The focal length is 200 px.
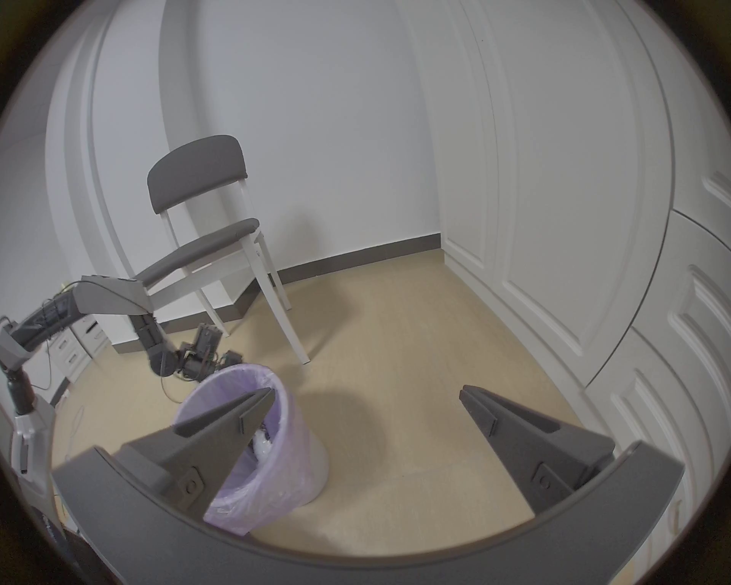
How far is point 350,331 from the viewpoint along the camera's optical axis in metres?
0.673

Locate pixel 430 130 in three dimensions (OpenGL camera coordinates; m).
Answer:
(0.261, 0.645, -0.618)

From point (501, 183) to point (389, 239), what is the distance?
695mm

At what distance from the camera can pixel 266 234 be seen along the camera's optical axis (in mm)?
967

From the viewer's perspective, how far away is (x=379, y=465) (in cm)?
31.5

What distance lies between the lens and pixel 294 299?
37.20 inches

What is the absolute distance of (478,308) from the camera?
0.627m

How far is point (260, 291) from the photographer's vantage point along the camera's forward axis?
109.2 cm

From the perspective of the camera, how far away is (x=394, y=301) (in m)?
0.766

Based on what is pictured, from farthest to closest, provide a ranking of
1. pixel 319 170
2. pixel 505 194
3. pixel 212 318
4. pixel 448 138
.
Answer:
pixel 319 170
pixel 212 318
pixel 448 138
pixel 505 194

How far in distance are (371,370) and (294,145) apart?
100.4 centimetres

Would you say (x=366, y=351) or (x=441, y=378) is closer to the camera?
(x=441, y=378)

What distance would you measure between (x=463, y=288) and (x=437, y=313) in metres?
0.194

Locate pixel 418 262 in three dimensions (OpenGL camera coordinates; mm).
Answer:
(280, 166, -1008)

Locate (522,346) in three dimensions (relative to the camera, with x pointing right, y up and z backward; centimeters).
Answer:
(44.8, -15.0, -45.5)

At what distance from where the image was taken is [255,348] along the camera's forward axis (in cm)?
68.4

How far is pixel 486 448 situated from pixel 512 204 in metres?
0.541

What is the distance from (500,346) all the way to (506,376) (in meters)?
0.100

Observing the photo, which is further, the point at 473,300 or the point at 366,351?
the point at 473,300

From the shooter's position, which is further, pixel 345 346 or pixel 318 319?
pixel 318 319

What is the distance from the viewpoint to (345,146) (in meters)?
0.791

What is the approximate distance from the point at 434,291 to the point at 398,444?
1.882ft

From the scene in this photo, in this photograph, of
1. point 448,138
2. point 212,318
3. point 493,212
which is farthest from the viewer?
point 212,318
